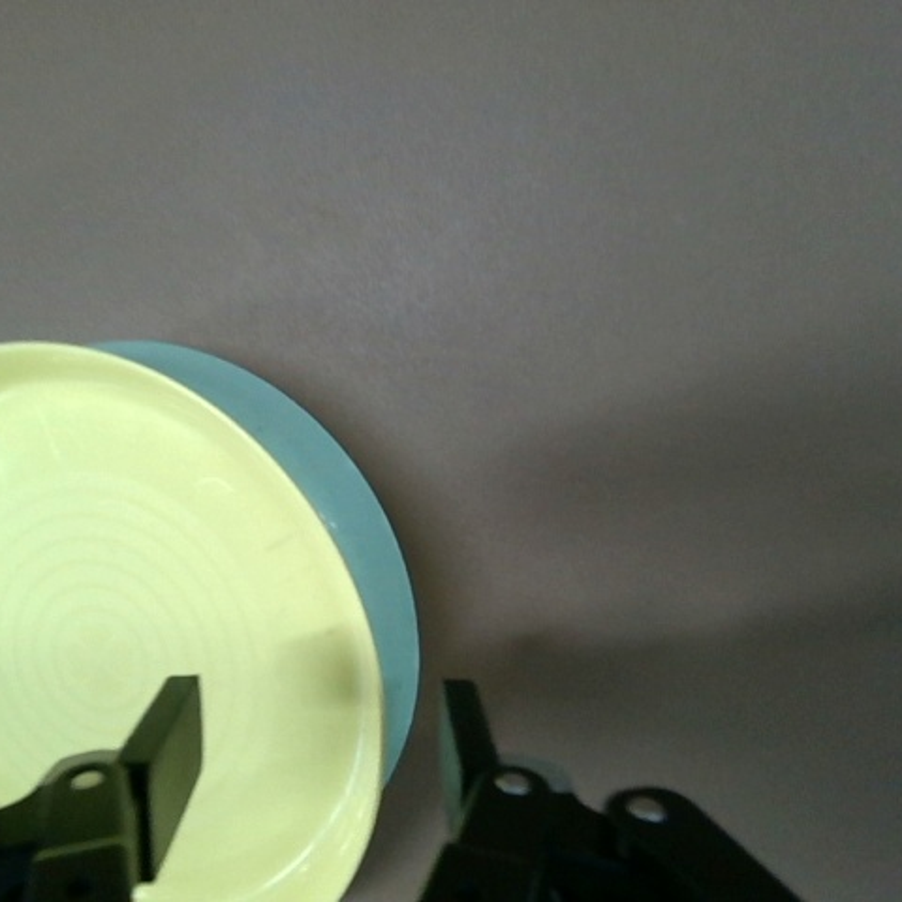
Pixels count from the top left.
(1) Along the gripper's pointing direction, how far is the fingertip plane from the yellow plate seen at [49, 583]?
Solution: 6.3 cm
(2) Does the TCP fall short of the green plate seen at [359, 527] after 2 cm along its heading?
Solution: yes
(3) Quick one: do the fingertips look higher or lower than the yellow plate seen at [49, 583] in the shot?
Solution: lower
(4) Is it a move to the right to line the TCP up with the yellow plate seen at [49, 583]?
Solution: no
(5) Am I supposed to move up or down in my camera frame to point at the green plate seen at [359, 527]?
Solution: up
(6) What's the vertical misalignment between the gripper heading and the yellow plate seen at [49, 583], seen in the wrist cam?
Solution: up by 1.3 cm
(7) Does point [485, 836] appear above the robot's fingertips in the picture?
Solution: no
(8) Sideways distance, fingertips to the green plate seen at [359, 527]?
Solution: right by 0.8 cm
